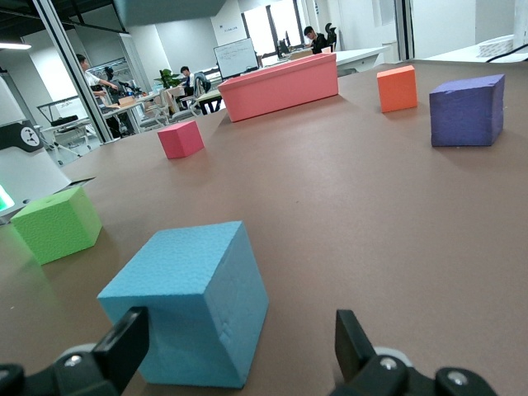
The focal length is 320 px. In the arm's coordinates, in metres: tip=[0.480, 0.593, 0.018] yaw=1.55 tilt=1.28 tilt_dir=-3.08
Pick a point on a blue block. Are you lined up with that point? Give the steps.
Blue block: at (466, 106)
Spot straight below the gripper: (245, 315)
Offset right in the image ≈ 0.233 m
Offset up in the image ≈ 0.211 m
Image right, in the arm's axes = (cos(yaw), sin(yaw)) = (cos(1.55), sin(1.55)) = (0.021, 1.000)
Image up, in the arm's axes = (-sin(yaw), cos(yaw)) = (-1.000, 0.021)
Move = offset right · image right + offset up · image up = 0.233 · (0.021, 1.000) + 0.211 · (-1.000, 0.021) = (-0.206, 0.237) m
Goal = tip + move = (0.480, 0.593) + (-0.206, 0.237) = (0.274, 0.830) m
Distance to move = √((-0.206)² + 0.237²) = 0.314 m
Lined up (within 0.02 m)? 0.314 ≥ 0.02, so no
